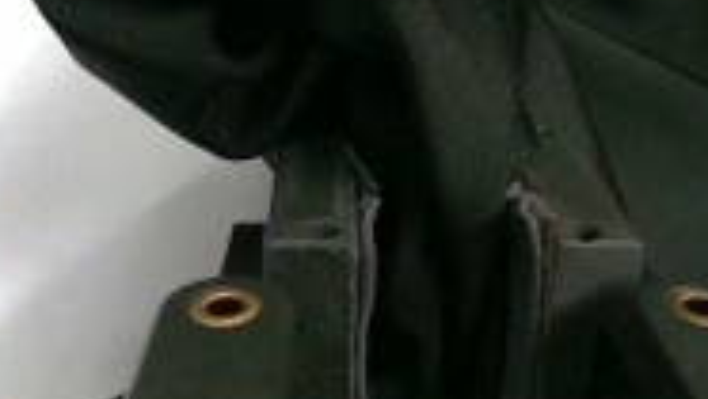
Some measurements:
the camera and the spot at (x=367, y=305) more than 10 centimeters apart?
No.
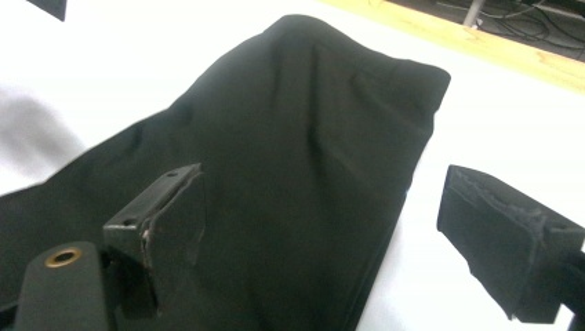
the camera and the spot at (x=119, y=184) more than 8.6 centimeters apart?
Yes.
